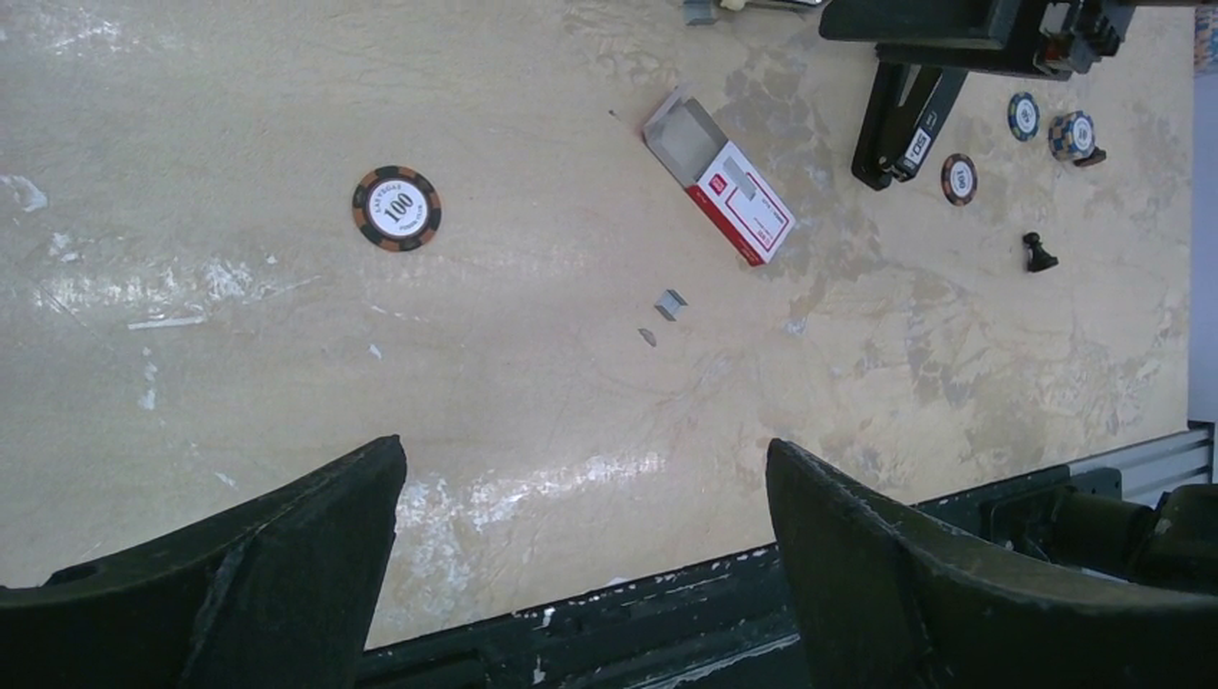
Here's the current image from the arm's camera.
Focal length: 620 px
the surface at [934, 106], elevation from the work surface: 4.4cm
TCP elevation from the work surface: 17.5cm
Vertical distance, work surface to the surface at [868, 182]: 0.0cm
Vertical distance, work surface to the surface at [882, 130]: 1.7cm
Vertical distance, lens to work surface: 30.9cm
